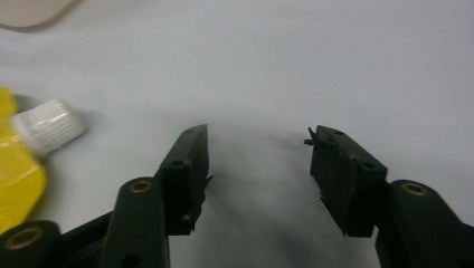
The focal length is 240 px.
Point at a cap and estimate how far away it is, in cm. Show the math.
Pixel: (49, 133)
Opposite edges: (38, 105), (59, 146)
Size in pixels = √((59 − 38)² + (146 − 105)²) = 46 px
True size ≈ 2.2 cm
Distance = focal length × true size / size in pixels = 240 × 2.2 / 46 = 11.5 cm
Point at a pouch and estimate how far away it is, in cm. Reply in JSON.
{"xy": [15, 184], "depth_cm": 10.8}
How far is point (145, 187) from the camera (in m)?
0.070
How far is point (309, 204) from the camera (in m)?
0.105
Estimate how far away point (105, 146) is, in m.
0.128
